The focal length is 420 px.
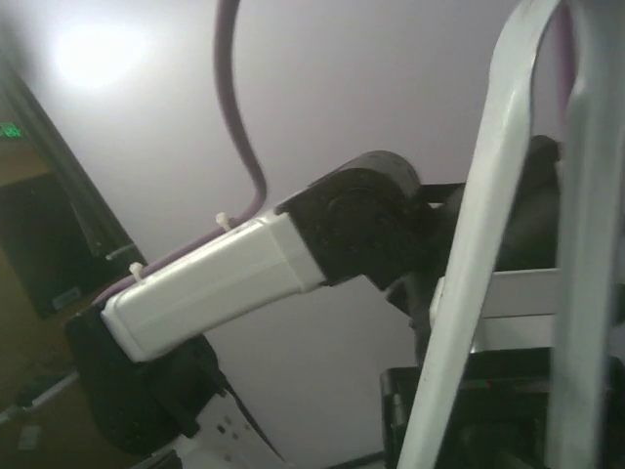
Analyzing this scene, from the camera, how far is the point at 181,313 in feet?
1.005

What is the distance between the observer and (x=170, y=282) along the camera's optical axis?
30.1 centimetres

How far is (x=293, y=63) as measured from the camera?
58.0 centimetres

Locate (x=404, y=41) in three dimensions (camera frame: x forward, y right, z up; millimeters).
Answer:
(534, 118, 246)

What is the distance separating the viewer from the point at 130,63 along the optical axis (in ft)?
2.201

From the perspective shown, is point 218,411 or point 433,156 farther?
point 433,156

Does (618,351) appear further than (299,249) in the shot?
Yes

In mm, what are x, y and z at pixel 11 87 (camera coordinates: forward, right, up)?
(726, -505, 247)

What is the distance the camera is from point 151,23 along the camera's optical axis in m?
0.642

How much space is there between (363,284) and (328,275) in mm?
379

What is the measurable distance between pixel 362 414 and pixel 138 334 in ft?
1.653

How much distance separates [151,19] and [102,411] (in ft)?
1.833

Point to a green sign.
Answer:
(8,129)

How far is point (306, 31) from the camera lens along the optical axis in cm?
56.4

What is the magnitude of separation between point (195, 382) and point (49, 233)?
629 mm

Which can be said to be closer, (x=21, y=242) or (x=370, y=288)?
(x=370, y=288)

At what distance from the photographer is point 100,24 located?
0.665m

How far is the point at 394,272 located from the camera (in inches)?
10.26
